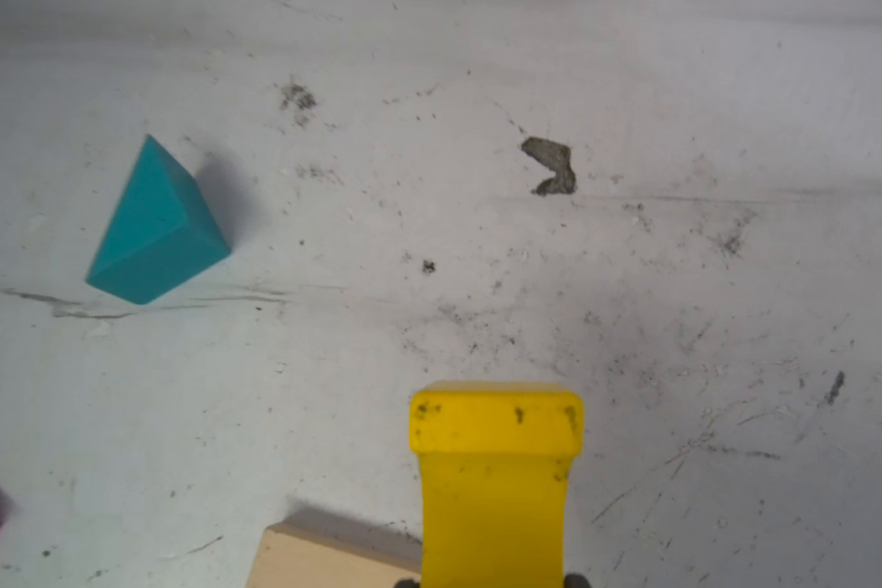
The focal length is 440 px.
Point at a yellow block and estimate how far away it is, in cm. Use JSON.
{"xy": [495, 437], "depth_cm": 7.9}
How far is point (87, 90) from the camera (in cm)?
20.0
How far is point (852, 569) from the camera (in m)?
0.172
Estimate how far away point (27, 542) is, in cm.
16.2
